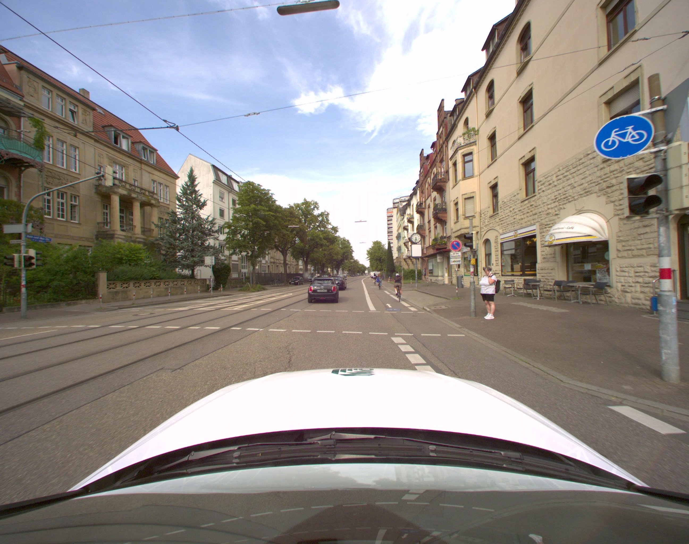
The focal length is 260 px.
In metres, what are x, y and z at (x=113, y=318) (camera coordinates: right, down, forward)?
(-9.17, 1.86, 10.04)

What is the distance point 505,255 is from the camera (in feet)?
53.9

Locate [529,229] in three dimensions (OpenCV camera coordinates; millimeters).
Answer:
(9435, -2097, 13497)

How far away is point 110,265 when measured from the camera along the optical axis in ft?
58.9

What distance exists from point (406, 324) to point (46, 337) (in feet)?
32.4

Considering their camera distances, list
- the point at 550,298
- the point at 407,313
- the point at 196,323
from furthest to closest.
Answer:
1. the point at 550,298
2. the point at 407,313
3. the point at 196,323

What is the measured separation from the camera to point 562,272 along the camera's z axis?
1132cm

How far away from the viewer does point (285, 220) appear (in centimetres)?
3976

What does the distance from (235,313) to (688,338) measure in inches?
498

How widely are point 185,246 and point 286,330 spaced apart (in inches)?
869

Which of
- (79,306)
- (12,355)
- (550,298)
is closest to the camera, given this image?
(12,355)

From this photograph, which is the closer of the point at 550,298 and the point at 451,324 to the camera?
the point at 451,324

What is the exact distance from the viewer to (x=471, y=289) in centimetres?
879

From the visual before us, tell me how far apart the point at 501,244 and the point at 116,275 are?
2625 centimetres

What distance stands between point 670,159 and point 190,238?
99.5 feet

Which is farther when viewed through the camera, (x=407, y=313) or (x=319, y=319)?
(x=407, y=313)

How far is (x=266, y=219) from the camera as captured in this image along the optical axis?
98.3 feet

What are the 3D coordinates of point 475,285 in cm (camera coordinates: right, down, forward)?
(430, 52, 881)

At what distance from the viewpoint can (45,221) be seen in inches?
675

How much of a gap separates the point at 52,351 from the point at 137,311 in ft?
26.1

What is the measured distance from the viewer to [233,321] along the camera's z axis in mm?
8612

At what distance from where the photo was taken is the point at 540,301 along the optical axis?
419 inches

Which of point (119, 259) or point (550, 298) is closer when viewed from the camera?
point (550, 298)
